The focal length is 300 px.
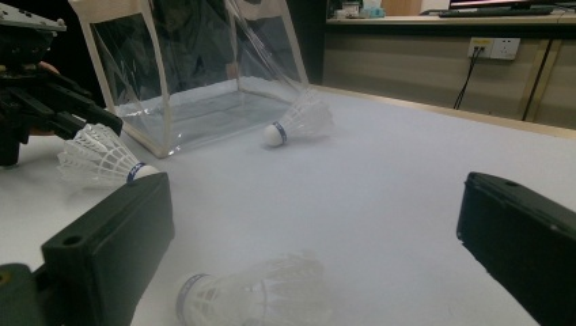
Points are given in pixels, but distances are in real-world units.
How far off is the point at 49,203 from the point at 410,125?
406 millimetres

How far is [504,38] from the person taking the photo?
1.16m

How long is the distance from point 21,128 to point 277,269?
0.31m

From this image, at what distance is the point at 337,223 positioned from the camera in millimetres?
223

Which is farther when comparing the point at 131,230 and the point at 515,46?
the point at 515,46

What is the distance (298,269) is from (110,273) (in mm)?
138

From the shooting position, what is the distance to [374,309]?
0.518 ft

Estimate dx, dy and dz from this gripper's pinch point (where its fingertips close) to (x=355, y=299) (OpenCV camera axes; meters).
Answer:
(0.029, 0.070, 0.051)

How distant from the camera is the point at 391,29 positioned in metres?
1.46

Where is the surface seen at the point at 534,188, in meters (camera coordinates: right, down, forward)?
(0.209, 0.022, 0.248)

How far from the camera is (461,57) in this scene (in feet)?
4.23

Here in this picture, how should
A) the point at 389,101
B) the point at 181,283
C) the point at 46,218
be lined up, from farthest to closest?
the point at 389,101 → the point at 46,218 → the point at 181,283

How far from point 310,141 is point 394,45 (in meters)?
1.35

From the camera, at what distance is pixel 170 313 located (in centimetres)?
16.3

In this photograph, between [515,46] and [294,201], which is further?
[515,46]

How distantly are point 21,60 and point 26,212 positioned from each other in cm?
15.2

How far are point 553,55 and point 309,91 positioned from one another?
1.26 meters

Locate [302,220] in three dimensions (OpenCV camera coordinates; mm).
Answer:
(11, 45, 227)

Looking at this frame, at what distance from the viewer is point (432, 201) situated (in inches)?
9.41

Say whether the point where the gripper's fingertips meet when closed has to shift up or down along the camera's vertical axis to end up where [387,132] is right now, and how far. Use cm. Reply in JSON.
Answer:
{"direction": "up", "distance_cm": 4.5}

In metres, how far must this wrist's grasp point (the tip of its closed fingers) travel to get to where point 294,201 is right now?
0.14

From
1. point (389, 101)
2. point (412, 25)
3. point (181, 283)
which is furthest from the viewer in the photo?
point (412, 25)

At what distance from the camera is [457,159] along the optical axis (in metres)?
0.30

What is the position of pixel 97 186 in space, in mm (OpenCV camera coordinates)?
(-176, 22, 271)

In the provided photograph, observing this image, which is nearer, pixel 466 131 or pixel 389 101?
pixel 466 131

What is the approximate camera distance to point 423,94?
146.6 centimetres

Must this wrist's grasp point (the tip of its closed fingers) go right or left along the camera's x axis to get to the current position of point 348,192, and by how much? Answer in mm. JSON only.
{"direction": "right", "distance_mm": 44}
